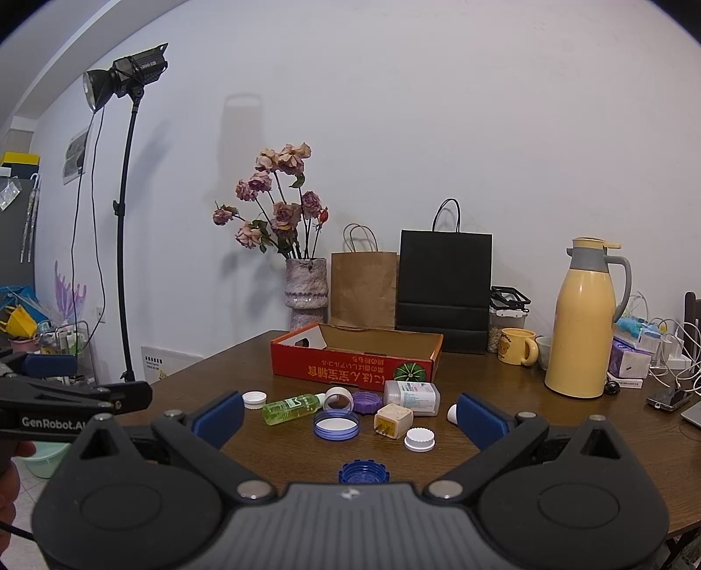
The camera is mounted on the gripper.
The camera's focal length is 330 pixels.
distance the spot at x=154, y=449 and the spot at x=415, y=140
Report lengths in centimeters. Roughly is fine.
104 cm

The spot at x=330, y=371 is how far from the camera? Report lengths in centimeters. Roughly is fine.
62 cm

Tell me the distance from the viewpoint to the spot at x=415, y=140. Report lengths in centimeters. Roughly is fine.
90 cm

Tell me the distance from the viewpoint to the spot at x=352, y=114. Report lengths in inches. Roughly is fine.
37 in

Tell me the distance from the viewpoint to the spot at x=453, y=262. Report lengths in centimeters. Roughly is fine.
83 cm

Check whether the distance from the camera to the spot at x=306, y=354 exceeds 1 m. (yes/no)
No

